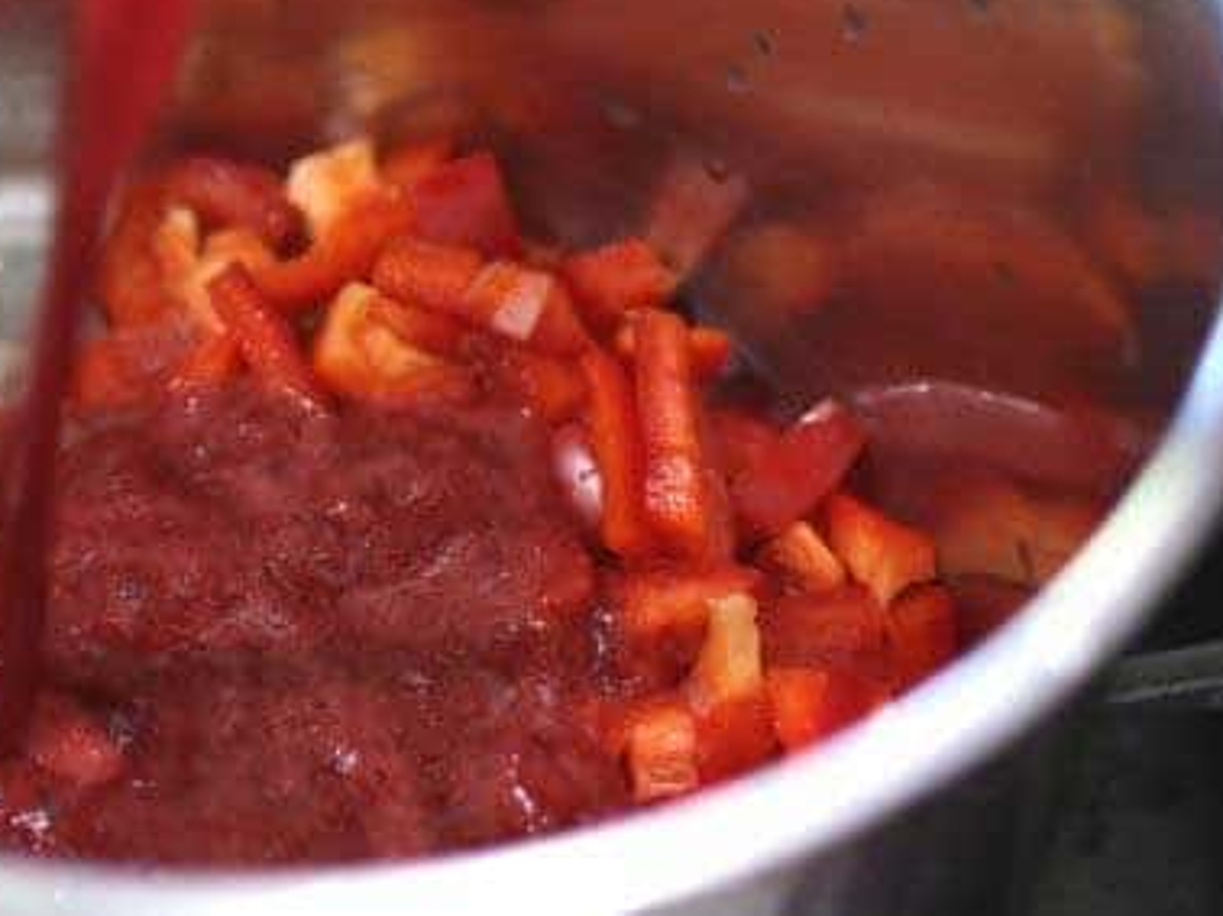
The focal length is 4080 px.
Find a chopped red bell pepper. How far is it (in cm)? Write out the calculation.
Position in the image: (674, 445)
Opposite edges: (651, 312), (697, 558)
Apparent span = √((697 - 651)² + (558 - 312)²) = 250 px
Real span ≈ 2.3 cm
Depth = focal length × real span / apparent span = 4080 × 2.3 / 250 = 37.5 cm
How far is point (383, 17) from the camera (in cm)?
40.6
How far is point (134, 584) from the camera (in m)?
0.365
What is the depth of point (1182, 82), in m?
0.333
